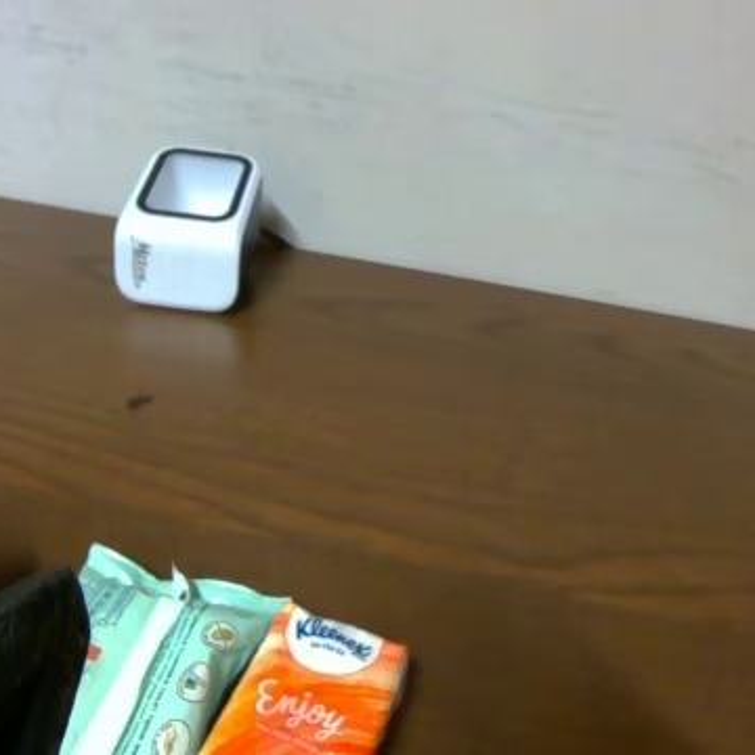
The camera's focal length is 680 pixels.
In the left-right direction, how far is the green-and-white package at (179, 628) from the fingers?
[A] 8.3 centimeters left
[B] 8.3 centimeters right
A

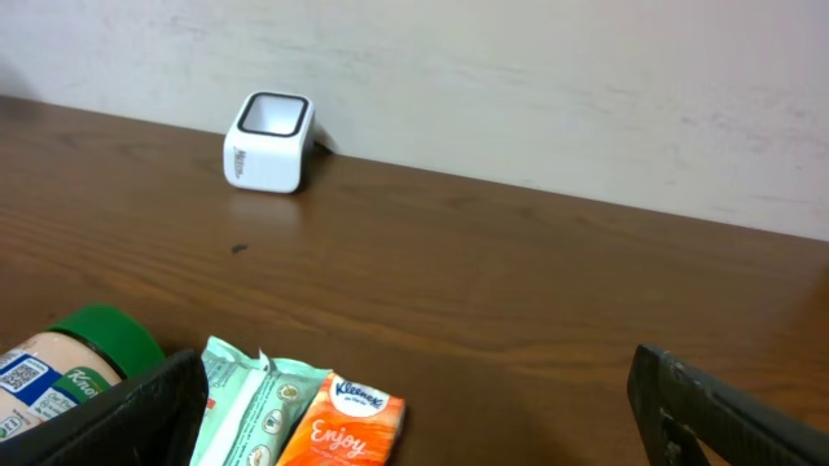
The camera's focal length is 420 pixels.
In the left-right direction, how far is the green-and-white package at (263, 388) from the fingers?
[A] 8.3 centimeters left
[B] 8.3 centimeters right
A

